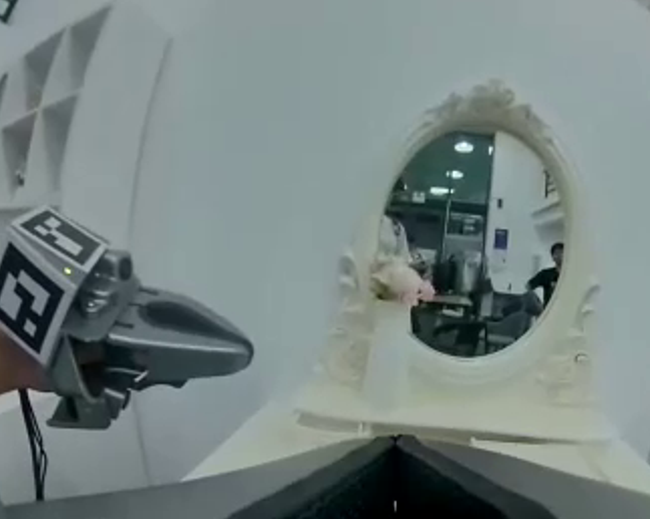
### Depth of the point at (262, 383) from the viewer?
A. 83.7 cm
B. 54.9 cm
A

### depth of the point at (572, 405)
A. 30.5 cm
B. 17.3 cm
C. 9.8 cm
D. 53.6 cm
D

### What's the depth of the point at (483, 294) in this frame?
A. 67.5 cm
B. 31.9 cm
A

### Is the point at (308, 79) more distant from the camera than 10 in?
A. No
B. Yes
B

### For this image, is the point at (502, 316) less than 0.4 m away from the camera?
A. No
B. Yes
A

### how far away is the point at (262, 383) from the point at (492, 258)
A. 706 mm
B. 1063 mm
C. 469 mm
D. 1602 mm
A

